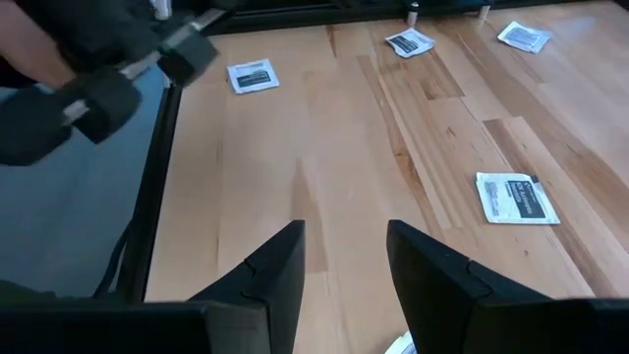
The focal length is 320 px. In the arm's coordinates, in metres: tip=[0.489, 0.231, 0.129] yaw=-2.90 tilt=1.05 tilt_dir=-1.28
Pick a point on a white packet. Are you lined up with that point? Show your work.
White packet: pixel (514, 198)
Where the gripper would land, going straight down: (353, 329)
Offset right in the image ≈ 0.141 m
Offset up in the image ≈ 0.101 m
Image right, in the arm's axes = (cos(yaw), sin(yaw)) = (cos(-2.90), sin(-2.90)) = (-0.971, -0.239)
Image up, in the arm's axes = (-sin(yaw), cos(yaw)) = (0.239, -0.971)
Move = offset right × image right + offset up × image up = 0.141 × (-0.971, -0.239) + 0.101 × (0.239, -0.971) = (-0.113, -0.132) m
New position = tip + move = (0.489, 0.231) + (-0.113, -0.132) = (0.376, 0.099) m
Length of the move = √((-0.113)² + (-0.132)²) = 0.174 m
Lined up (within 0.02 m)? 0.174 ≥ 0.02, so no
